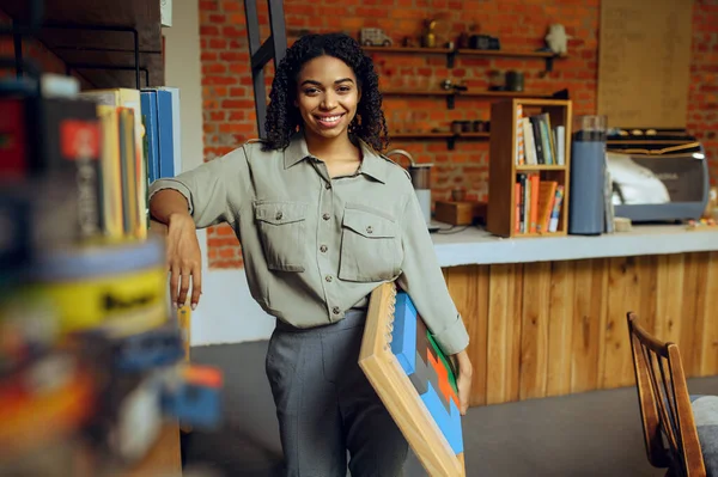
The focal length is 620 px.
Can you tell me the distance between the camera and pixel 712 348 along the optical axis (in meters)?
3.07

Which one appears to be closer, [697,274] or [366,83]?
[366,83]

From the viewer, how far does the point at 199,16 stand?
3721mm

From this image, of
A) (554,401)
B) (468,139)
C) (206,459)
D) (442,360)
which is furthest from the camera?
(468,139)

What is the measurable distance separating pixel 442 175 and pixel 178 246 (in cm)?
375

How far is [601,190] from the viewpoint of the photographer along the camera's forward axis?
2.67m

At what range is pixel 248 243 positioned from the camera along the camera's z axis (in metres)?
1.27

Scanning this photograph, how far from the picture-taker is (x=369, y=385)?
126cm

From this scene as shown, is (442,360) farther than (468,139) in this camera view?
No

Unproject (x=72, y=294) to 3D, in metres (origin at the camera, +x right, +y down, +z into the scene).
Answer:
(-0.11, 0.02, 0.24)

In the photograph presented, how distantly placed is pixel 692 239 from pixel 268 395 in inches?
82.1

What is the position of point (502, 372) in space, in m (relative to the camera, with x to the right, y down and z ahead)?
(0.64, 0.60, 2.77)

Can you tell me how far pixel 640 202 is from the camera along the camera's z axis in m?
2.96

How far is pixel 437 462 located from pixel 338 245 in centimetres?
55

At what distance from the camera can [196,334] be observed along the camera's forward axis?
381 centimetres

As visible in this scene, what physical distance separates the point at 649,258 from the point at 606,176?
0.49 metres

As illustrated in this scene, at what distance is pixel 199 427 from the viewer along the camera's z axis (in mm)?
304

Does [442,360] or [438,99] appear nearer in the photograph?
[442,360]

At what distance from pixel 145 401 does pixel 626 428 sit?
2657 mm

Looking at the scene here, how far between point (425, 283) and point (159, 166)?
59 centimetres

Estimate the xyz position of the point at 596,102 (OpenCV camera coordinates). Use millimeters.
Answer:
(1794, -1030, 4676)

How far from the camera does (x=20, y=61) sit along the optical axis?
28cm

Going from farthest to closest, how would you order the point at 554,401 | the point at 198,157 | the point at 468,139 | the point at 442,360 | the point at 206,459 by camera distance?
the point at 468,139 → the point at 198,157 → the point at 554,401 → the point at 206,459 → the point at 442,360
